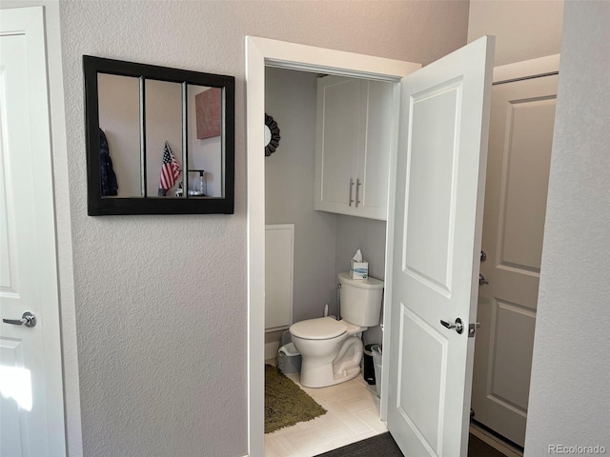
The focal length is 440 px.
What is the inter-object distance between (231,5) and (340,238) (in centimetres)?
209

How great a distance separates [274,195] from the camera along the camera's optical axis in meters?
3.28

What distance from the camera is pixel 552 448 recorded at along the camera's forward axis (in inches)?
44.7

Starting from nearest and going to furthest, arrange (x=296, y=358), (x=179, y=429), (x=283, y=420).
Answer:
(x=179, y=429), (x=283, y=420), (x=296, y=358)

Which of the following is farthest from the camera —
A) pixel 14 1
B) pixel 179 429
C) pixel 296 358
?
pixel 296 358

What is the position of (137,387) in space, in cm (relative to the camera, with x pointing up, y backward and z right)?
(-67, -183, -70)

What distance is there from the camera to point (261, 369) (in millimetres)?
2076

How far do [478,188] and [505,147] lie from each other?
2.66ft

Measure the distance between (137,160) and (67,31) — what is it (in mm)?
502

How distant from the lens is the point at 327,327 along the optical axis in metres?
3.02

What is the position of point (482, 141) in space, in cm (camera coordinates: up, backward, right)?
(32, -159, 65)

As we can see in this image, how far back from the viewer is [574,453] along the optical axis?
1.07 m

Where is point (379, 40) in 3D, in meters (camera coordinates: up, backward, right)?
(0.93, -2.17, 0.37)

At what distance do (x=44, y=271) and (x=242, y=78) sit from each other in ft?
3.62

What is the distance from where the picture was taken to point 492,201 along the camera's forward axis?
237 cm

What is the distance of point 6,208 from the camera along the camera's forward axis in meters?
1.66

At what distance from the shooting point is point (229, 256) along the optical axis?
1953 millimetres

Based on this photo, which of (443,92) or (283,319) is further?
(283,319)

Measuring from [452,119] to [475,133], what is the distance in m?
0.17

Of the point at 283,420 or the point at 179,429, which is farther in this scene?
the point at 283,420

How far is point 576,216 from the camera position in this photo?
1.06 m

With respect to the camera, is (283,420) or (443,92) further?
(283,420)

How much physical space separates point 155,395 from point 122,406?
13cm
